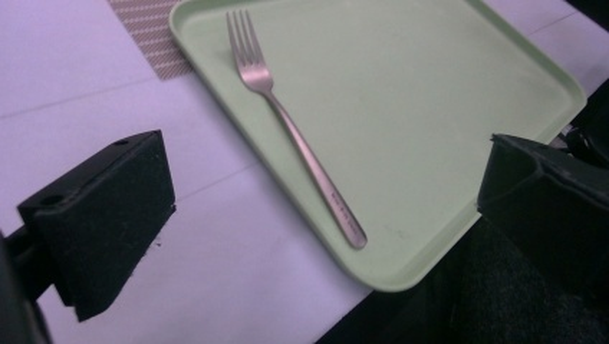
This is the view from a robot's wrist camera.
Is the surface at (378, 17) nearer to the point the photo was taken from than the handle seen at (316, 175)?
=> No.
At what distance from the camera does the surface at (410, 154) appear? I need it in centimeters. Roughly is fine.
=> 25 centimeters.
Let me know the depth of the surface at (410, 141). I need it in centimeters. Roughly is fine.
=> 25 centimeters.
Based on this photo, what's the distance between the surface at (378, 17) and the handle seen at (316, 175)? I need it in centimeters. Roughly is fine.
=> 21 centimeters.
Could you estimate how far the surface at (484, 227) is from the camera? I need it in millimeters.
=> 272 millimeters.
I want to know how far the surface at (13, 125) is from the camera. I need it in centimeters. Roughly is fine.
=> 17 centimeters.
